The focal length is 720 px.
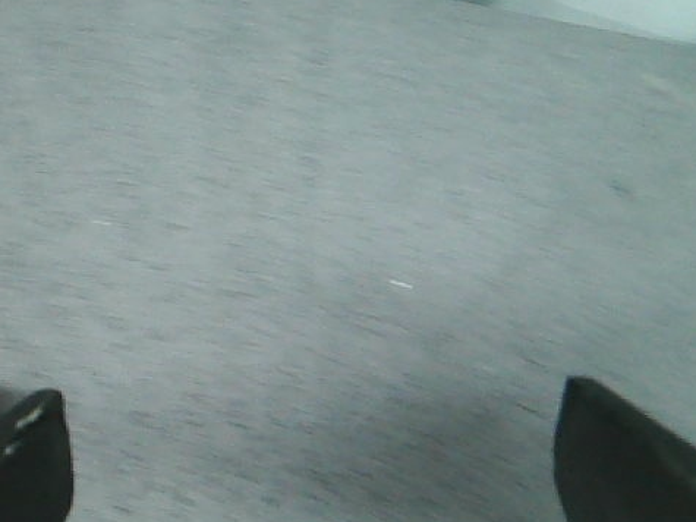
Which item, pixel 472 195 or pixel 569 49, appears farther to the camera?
pixel 569 49

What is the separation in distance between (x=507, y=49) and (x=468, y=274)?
15.1 cm

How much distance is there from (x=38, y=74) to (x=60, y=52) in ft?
0.059

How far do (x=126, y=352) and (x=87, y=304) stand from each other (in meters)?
0.031

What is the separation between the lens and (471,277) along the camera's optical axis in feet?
1.226

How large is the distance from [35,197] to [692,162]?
359mm

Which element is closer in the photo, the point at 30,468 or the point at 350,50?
the point at 30,468

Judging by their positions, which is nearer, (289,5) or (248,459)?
(248,459)

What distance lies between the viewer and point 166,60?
39.4 centimetres

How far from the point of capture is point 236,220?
0.365 metres

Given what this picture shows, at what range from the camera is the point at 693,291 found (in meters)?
0.392

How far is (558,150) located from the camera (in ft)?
1.355

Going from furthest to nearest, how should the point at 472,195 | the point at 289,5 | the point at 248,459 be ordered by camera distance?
the point at 289,5 → the point at 472,195 → the point at 248,459

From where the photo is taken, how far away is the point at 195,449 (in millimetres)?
320

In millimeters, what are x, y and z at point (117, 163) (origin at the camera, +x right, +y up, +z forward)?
(-119, 50, 366)

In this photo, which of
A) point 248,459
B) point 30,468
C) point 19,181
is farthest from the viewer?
point 19,181

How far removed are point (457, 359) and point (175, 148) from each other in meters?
0.181

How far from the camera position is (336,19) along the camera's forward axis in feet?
1.389

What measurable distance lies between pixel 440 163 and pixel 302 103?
83 millimetres

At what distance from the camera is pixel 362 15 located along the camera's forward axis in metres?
0.428

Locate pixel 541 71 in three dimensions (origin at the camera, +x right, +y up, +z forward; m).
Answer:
(0.114, 0.113, 0.433)

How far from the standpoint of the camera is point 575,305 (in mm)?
377

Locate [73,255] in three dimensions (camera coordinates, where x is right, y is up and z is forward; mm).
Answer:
(-133, 2, 344)
